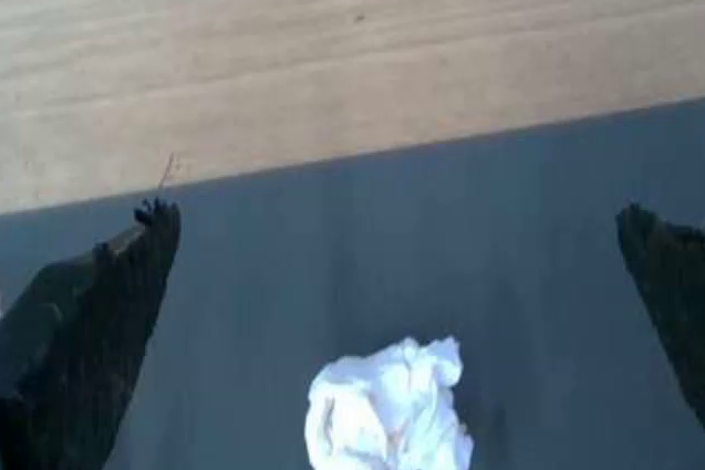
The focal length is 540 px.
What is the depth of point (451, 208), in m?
0.20
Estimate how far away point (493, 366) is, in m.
0.18
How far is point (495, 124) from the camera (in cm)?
21.1
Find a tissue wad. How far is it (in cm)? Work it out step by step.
Pixel: (385, 445)
Endpoints: (307, 450), (473, 445)
Span in the image = sqrt((473 - 307)^2 + (450 - 445)^2) = 166 px
True span ≈ 4.8 cm
Distance = focal length * true span / span in the image = 540 * 4.8 / 166 = 15.6 cm
